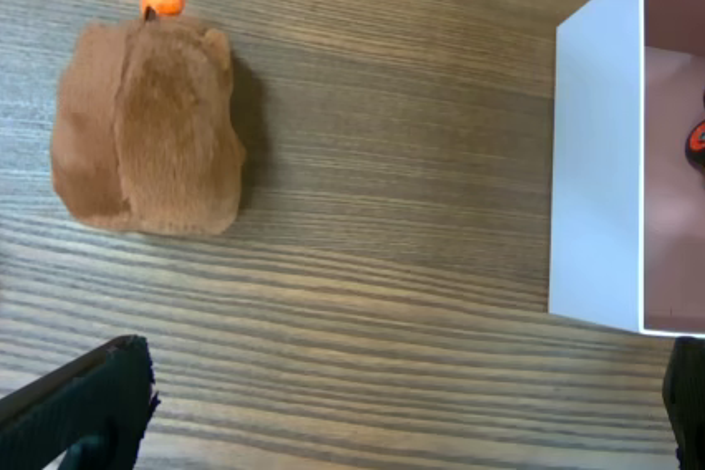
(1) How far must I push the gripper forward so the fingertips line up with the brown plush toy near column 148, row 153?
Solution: About 12.9 centimeters
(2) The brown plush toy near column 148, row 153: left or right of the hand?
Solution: Left
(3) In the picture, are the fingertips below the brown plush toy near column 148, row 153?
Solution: Yes
